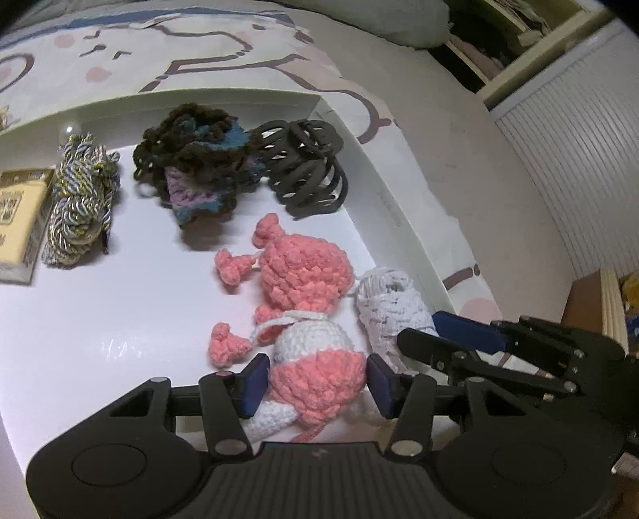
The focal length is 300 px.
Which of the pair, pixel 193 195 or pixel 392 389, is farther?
pixel 193 195

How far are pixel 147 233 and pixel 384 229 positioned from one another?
0.597 feet

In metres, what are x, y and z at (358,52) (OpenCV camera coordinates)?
(0.083, -0.513, 0.481)

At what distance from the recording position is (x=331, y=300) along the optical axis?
0.17 metres

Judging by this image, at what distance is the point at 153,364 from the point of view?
0.15 metres

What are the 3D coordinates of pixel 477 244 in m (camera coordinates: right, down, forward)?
(0.232, -0.070, 0.392)

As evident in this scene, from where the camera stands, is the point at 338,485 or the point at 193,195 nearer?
the point at 338,485

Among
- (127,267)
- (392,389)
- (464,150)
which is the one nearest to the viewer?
(392,389)

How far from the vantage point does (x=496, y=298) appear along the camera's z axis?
36.4 centimetres

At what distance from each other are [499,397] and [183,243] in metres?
0.19

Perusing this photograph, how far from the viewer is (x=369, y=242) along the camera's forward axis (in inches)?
10.05

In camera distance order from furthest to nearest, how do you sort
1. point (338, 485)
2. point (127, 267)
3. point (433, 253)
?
1. point (433, 253)
2. point (127, 267)
3. point (338, 485)

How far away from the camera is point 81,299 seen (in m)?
0.14

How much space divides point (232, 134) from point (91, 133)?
11.5 centimetres

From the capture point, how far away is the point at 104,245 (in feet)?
0.49

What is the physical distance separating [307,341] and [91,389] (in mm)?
127

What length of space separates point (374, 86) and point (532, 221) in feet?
1.61

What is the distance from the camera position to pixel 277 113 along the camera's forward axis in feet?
0.79

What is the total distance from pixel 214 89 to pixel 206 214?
0.12m

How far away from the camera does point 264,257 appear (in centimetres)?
16.9

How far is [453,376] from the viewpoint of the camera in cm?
13.9

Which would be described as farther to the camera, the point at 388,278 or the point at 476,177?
the point at 476,177

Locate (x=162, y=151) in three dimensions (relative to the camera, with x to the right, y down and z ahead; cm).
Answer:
(-9.6, -8.6, 15.0)
